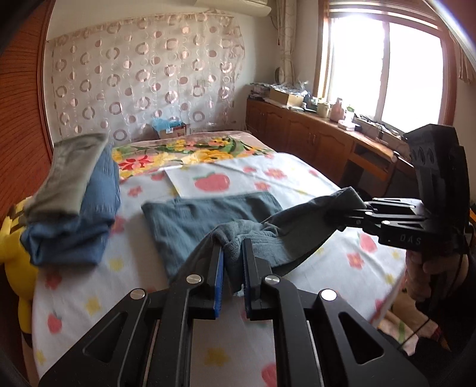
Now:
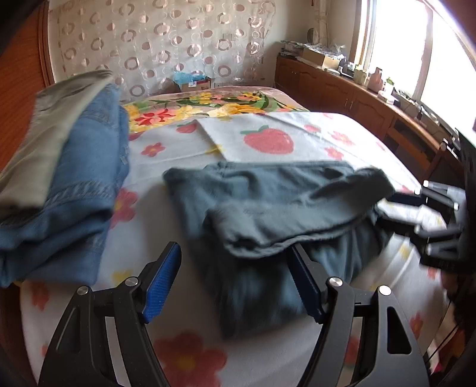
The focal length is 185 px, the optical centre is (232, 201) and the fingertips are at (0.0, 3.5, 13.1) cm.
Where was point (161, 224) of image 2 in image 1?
[140, 235]
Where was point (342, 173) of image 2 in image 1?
[261, 200]
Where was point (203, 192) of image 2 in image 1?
[163, 215]
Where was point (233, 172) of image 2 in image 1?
[182, 204]
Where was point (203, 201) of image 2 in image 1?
[163, 220]
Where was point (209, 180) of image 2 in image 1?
[167, 208]
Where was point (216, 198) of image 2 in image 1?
[170, 218]
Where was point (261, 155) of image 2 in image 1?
[204, 193]
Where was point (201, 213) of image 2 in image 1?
[161, 226]
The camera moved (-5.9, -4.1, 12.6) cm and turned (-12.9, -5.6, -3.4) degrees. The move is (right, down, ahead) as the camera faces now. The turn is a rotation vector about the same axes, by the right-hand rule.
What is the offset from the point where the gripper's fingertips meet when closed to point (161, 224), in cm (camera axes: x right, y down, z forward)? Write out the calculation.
Same point in image 1: (140, 235)
Lens distortion: too large to triangulate
Depth by eye ≈ 17.7 cm
Right of the camera ≈ -7.2 cm
Down from the camera ≈ 2.3 cm
Offset = (right, down, depth) − fingertips = (-7.2, 2.3, 17.7) − (0.0, 3.5, 13.1) = (-7.2, -1.2, 4.6) cm
If I closed now, would that point be between the fingertips? no
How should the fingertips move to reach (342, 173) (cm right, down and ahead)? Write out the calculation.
Same point in image 1: (261, 200)
Lens distortion: too large to triangulate
Depth by eye ≈ 21.3 cm
Right of the camera ≈ 14.6 cm
Down from the camera ≈ -3.7 cm
Offset = (right, down, depth) − fingertips = (14.6, -3.7, 21.3) − (0.0, 3.5, 13.1) = (14.6, -7.2, 8.2) cm
If I closed now, would that point be between the fingertips? no
